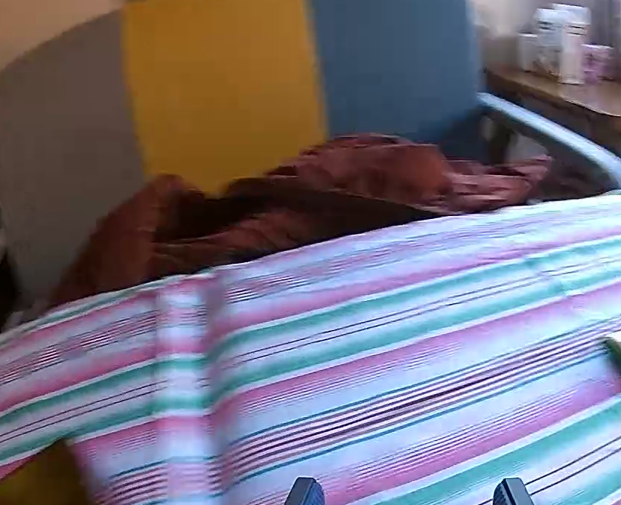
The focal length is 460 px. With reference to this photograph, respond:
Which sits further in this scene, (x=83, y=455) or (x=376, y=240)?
(x=376, y=240)

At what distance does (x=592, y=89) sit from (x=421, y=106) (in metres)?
0.55

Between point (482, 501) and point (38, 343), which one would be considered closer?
point (482, 501)

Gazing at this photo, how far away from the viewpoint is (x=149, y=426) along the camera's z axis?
305 mm

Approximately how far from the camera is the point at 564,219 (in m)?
0.47

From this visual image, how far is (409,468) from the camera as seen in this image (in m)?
0.24

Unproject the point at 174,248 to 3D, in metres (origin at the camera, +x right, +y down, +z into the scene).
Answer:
(-0.170, -0.011, 0.562)

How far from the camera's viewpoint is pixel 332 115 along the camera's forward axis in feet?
3.06

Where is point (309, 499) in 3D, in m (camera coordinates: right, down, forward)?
(-0.002, 0.057, 0.097)

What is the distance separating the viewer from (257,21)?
2.816ft

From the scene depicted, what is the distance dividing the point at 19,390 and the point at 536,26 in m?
1.43

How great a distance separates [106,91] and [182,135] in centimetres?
19.9

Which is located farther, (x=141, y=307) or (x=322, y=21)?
(x=322, y=21)

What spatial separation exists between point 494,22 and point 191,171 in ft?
3.21

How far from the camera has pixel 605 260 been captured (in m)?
0.40

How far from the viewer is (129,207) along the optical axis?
589 millimetres

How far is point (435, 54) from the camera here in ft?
3.05

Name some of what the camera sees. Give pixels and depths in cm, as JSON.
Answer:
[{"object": "striped cloth", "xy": [418, 369], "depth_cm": 31.3}]
